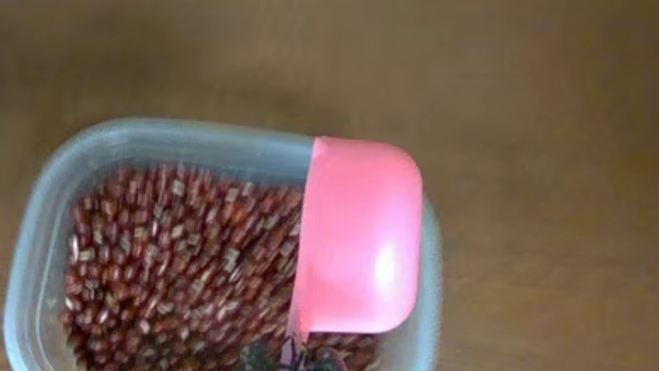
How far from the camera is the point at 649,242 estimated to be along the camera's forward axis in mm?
335

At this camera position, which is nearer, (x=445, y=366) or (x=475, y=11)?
(x=445, y=366)

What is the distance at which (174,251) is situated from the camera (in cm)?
23.4

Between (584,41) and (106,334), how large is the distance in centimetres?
33.2

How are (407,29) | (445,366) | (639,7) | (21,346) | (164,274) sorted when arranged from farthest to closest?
(639,7) > (407,29) > (445,366) > (164,274) > (21,346)

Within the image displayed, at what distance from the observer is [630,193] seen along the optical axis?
0.342 metres

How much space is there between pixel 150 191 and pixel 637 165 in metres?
0.289

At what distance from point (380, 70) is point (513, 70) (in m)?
0.086

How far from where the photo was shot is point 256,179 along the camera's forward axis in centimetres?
24.4

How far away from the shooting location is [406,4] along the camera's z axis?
0.345m

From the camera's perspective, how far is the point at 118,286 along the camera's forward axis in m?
0.225

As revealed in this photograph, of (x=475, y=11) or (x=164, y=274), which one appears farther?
(x=475, y=11)

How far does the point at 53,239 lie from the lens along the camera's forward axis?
0.682 ft

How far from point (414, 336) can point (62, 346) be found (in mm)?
136

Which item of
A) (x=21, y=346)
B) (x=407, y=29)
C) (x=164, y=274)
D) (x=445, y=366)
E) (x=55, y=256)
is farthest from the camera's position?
(x=407, y=29)

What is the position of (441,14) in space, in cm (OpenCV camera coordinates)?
(7.0, -10.8, 34.8)

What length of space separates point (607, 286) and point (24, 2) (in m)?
0.365

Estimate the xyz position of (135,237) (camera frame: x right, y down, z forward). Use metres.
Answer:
(-0.082, 0.022, 0.230)

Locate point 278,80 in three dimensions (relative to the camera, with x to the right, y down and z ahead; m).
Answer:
(-0.030, -0.060, 0.314)

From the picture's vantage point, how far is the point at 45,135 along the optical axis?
0.922ft

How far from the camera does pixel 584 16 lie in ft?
1.213

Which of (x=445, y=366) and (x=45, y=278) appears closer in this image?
(x=45, y=278)

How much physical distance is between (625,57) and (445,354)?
9.08 inches
